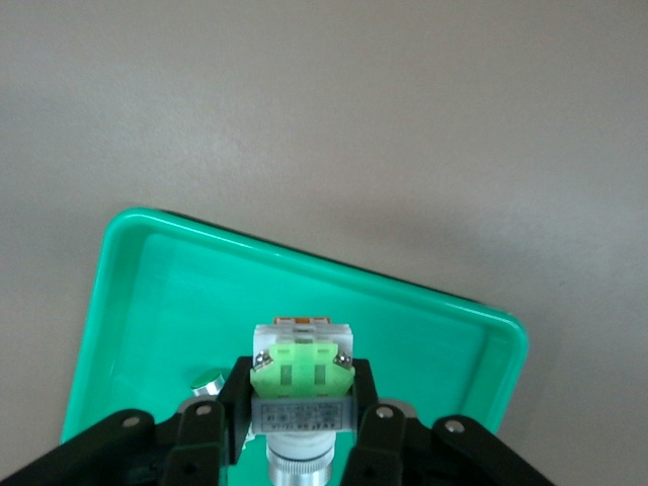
point column 488, row 264 depth (from camera): 32.0 cm
Euclidean point column 389, row 54–point column 106, row 212: 25.1 cm
point column 362, row 72 depth estimate: 29.6 cm
camera depth of point column 141, row 225: 29.4 cm
